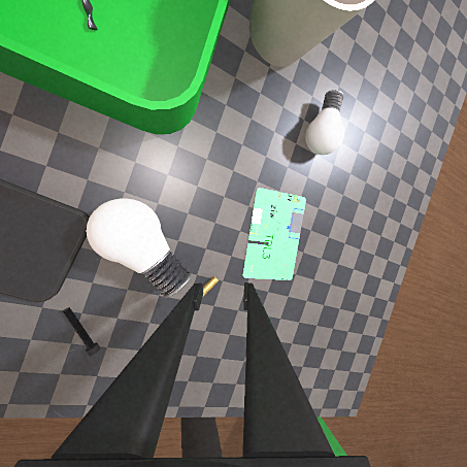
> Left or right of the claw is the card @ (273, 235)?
Right.
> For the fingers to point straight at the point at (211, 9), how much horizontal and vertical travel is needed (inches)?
0.5 inches to the left, 6.4 inches up.
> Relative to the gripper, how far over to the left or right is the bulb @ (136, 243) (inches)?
2.1 inches to the left.
